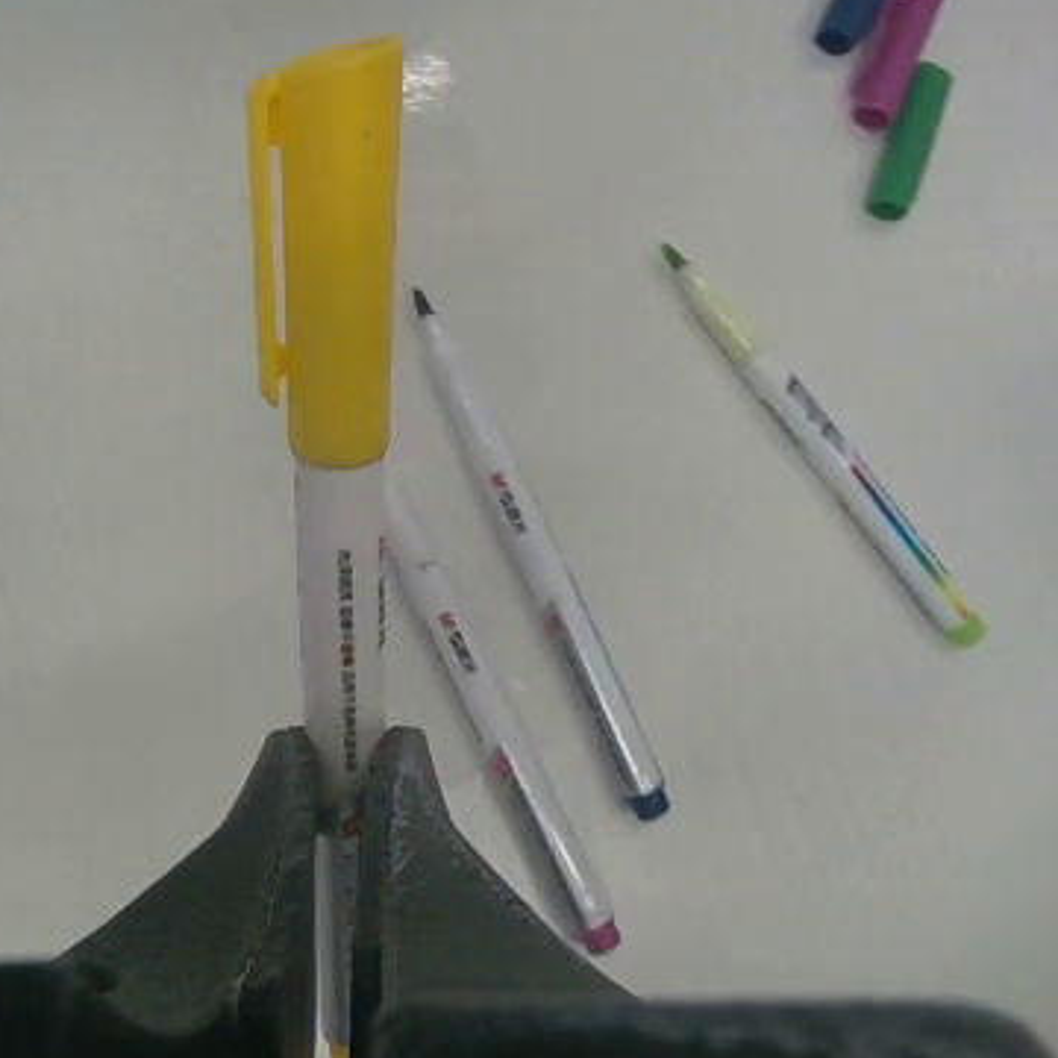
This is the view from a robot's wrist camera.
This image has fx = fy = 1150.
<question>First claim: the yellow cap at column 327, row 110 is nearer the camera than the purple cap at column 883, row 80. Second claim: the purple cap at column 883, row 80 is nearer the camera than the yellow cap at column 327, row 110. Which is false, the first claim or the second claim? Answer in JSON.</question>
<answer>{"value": "the second claim"}</answer>
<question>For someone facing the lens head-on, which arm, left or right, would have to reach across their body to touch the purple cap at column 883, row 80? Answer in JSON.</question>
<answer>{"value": "right"}</answer>
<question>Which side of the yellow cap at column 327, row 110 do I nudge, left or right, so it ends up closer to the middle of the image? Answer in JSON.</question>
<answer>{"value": "left"}</answer>
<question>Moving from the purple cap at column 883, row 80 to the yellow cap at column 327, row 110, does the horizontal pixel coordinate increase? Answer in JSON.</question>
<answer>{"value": "no"}</answer>
